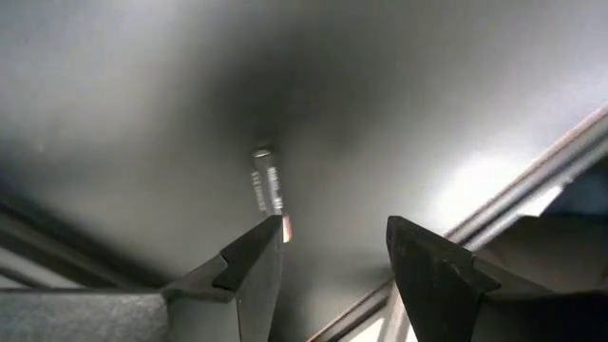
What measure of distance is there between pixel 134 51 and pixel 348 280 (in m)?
0.165

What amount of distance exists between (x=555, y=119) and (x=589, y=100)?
19mm

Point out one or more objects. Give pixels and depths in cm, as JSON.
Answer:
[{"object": "slim dark battery", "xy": [268, 191], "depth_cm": 15.5}]

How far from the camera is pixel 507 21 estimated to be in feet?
0.454

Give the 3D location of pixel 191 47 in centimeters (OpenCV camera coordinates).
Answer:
(-4.5, -5.0, 11.9)

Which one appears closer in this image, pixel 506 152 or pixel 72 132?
pixel 72 132

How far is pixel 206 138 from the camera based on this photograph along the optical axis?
0.136 meters

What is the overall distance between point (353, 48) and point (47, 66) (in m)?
0.118

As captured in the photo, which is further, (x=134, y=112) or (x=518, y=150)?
(x=518, y=150)

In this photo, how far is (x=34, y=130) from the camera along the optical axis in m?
0.121

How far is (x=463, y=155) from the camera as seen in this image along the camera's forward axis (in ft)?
0.551

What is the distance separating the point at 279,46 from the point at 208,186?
0.236ft

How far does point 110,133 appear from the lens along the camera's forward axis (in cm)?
12.7

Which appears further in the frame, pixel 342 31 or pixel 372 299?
pixel 372 299

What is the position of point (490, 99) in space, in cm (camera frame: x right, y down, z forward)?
(9.4, -3.9, 15.6)

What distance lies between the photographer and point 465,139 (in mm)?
164

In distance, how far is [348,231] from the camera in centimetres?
17.6

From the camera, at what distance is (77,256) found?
5.93 inches
